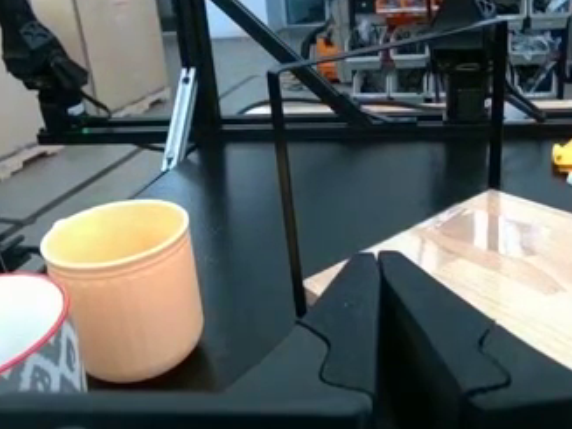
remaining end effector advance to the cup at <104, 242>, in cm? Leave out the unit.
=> 23.5
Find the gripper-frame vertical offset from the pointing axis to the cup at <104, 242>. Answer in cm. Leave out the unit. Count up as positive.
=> -11.4
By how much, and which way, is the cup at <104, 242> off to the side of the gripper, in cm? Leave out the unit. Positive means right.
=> -15.2
